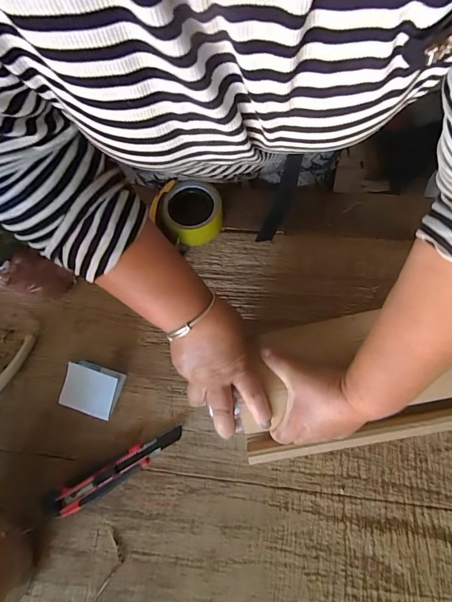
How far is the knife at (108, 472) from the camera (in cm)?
47.2
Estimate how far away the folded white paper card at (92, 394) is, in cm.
50.8
